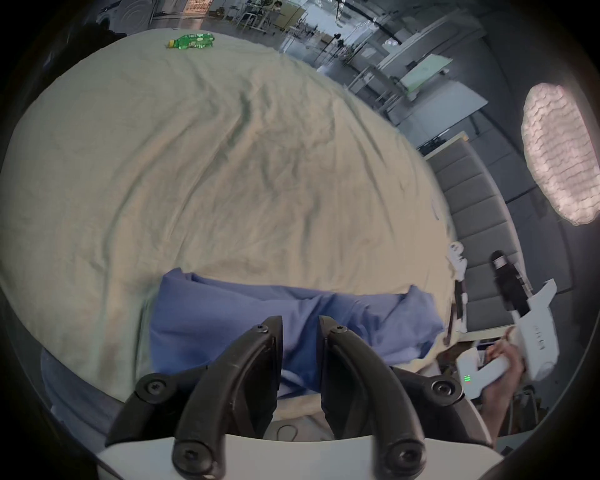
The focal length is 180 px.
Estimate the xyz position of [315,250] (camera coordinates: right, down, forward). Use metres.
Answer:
(0.020, 0.012, 0.230)

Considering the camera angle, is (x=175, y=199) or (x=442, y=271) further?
(x=442, y=271)

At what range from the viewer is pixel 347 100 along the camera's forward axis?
0.569 m

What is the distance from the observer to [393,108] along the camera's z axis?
2.905m

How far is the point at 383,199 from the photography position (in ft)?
1.240

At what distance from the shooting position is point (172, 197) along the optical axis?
0.155 metres

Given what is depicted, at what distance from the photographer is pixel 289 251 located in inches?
8.25

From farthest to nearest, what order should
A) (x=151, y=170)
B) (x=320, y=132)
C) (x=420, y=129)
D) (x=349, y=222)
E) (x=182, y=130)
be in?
(x=420, y=129) → (x=320, y=132) → (x=349, y=222) → (x=182, y=130) → (x=151, y=170)

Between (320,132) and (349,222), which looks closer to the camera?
(349,222)

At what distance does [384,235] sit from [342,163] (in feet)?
0.553

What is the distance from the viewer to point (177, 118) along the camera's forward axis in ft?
0.588

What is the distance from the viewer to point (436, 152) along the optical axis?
2.934ft

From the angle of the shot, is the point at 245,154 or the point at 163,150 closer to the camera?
the point at 163,150

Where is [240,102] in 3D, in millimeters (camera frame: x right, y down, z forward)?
(-111, -257, 253)

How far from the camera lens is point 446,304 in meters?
0.431

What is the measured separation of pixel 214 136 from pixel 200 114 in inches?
2.37

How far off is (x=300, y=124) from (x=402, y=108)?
4.025m

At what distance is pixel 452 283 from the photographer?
512 mm

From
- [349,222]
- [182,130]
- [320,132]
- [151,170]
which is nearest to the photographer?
[151,170]

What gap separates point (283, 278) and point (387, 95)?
506.5 cm

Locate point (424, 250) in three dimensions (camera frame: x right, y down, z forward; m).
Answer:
(0.349, 0.028, 0.424)

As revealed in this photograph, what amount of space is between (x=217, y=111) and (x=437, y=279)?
2.219 feet

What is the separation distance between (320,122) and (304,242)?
12.41 inches
